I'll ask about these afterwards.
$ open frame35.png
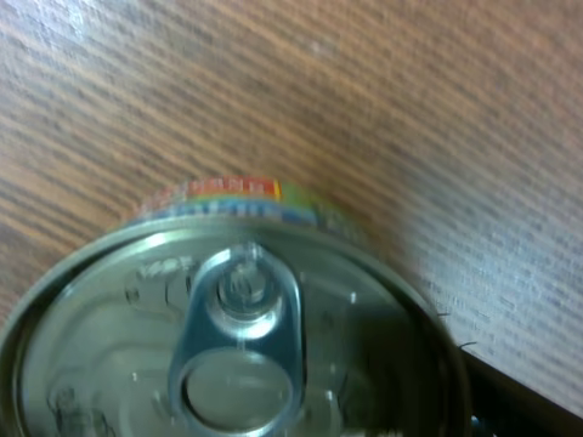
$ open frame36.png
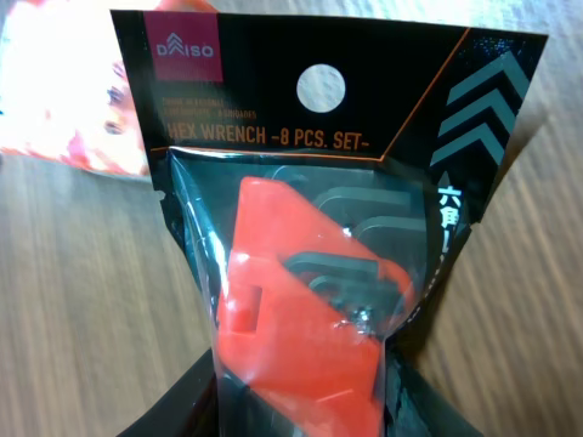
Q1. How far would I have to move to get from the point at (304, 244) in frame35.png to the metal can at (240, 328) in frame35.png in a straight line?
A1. 1.7 centimeters.

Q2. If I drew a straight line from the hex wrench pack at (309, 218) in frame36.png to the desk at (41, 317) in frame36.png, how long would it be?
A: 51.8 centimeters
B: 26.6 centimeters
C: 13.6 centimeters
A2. C

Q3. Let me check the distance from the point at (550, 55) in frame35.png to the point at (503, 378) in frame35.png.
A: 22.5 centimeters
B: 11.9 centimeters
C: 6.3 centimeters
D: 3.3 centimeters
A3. C

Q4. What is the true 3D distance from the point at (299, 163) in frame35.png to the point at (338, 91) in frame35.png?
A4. 1.6 centimeters.

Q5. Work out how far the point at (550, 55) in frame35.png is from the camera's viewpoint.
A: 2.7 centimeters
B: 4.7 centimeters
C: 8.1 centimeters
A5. C

